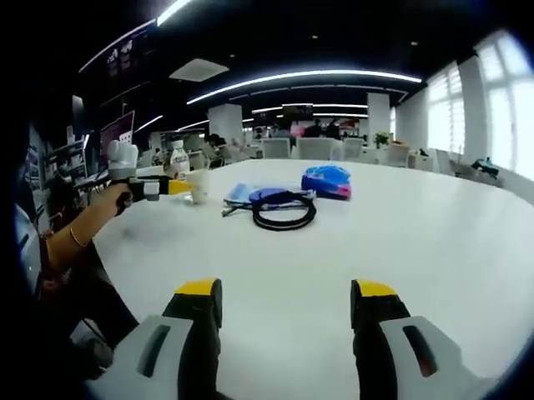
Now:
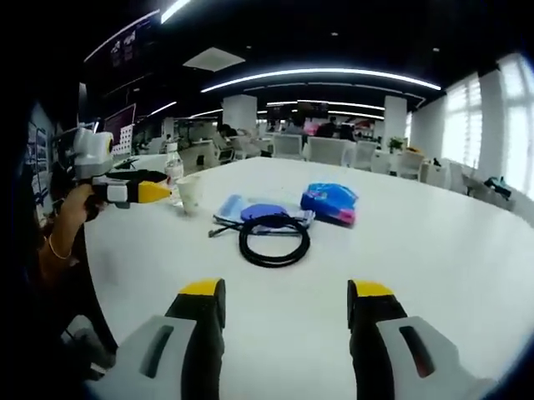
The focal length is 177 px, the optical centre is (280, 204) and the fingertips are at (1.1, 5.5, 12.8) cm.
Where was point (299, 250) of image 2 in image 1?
[307, 216]
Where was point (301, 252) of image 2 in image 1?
[309, 217]
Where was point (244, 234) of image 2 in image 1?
[255, 209]
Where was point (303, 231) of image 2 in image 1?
[308, 202]
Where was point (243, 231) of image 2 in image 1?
[254, 207]
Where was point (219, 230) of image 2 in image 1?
[231, 210]
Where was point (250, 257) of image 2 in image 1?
[264, 224]
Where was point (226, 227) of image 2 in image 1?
[236, 208]
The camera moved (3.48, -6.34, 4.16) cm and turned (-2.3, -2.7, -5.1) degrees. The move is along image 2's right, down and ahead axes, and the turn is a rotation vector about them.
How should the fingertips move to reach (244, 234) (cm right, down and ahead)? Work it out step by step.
Match in image 1: (255, 209)
Lens distortion: small
With the camera's turn undone = (255, 209) rotated by (2.3, 2.7, 5.1) degrees = (263, 200)
Shift in y = 200 - 234 = -34 px
Pixels from centre = 200 - 204 = -4 px
Depth = (focal length * move down - pixels from centre * move ahead) / shift = (177 * (-6.34) - (-4) * 4.16) / (-34) = (-1122.18 - (-16.64)) / (-34) = -1105.54 / (-34) = 32.5 cm
Right of the camera: about -6.9 cm
Down from the camera: about 5.7 cm
Offset = (right, down, depth) - fingertips = (-6.9, 5.7, 32.5) - (1.1, 5.5, 12.8) = (-8.0, 0.2, 19.7) cm
Would the fingertips close on that exact spot? no
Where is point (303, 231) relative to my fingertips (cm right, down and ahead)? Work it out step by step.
Match in image 1: (308, 202)
Lens distortion: small
With the camera's turn undone = (308, 202) rotated by (2.3, 2.7, 5.1) degrees = (317, 198)
Shift in y = 198 - 231 = -33 px
Pixels from centre = 198 - 204 = -6 px
Depth = (focal length * move down - pixels from centre * move ahead) / shift = (177 * (-6.34) - (-6) * 4.16) / (-33) = (-1122.18 - (-24.96)) / (-33) = -1097.22 / (-33) = 33.2 cm
Right of the camera = (x - centre x) * depth / focal length = (303 - 280) * 33.2 / 177 = 4.3 cm
Down from the camera = (y - centre y) * depth / focal length = (231 - 204) * 33.2 / 177 = 5.1 cm
Offset = (right, down, depth) - fingertips = (4.3, 5.1, 33.2) - (1.1, 5.5, 12.8) = (3.2, -0.4, 20.4) cm
Would the fingertips close on that exact spot? no
